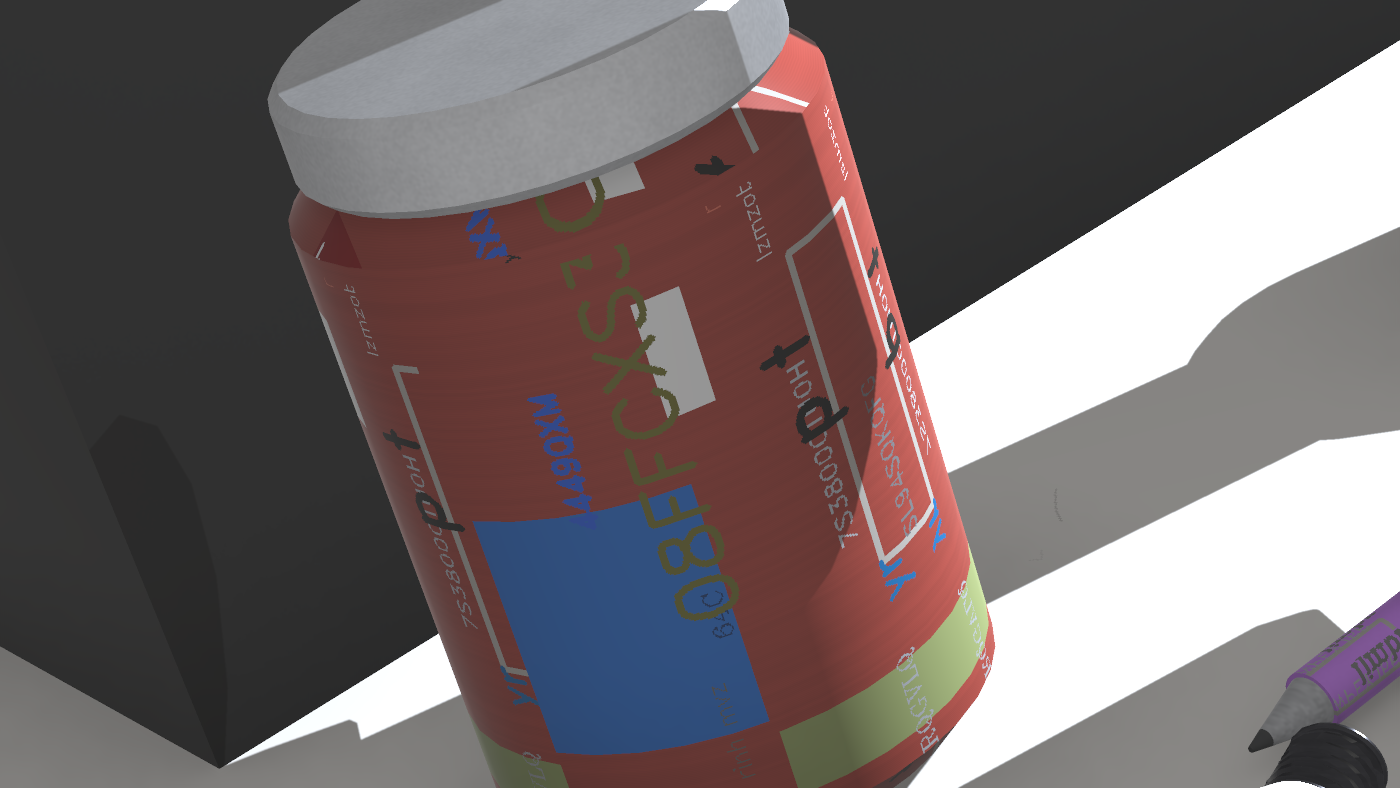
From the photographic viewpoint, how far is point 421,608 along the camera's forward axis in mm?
603

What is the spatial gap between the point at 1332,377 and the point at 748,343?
0.493 ft

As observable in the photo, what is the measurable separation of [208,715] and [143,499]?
0.129ft

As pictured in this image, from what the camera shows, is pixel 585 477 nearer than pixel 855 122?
Yes

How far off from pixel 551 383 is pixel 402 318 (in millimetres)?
22

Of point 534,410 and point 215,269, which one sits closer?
point 534,410

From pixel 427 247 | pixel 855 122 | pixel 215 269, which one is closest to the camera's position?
pixel 427 247

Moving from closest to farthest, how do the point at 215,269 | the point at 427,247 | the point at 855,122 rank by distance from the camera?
the point at 427,247 < the point at 215,269 < the point at 855,122

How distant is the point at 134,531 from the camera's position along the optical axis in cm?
56.8

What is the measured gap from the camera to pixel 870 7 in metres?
0.64

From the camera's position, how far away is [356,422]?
0.59 meters

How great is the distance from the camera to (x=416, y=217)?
47.7 cm

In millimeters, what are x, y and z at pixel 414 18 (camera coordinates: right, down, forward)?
(-41, -53, 506)

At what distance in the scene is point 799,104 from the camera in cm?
48.6

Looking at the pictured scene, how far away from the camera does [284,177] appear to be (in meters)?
0.57

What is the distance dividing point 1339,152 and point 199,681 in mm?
243

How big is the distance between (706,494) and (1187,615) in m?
0.09

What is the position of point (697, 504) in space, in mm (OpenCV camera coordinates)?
(0, 15, 486)

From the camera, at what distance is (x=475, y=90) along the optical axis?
18.50 inches

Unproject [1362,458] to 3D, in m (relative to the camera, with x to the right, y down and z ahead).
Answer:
(0.106, 0.010, 0.567)

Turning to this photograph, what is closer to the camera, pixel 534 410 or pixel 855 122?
pixel 534 410

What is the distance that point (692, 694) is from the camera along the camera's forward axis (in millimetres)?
498
